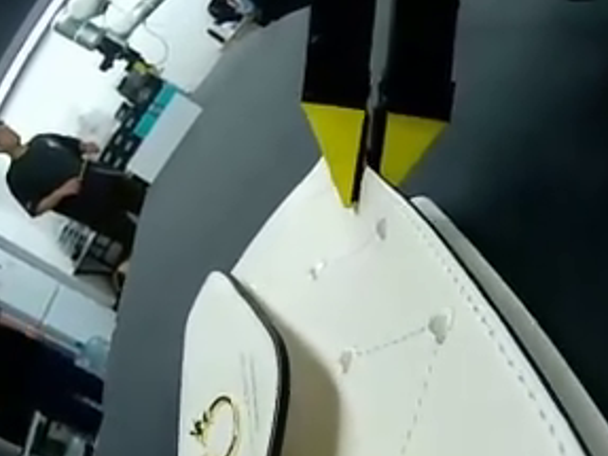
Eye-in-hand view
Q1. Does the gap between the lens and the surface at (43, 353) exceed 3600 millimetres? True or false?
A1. false

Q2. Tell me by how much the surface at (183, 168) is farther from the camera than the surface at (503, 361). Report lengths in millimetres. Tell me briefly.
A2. That's about 908 millimetres.

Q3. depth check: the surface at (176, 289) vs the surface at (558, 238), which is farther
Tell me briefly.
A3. The surface at (176, 289), by depth.

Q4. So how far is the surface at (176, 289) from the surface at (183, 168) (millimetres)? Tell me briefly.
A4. The distance is about 559 millimetres.

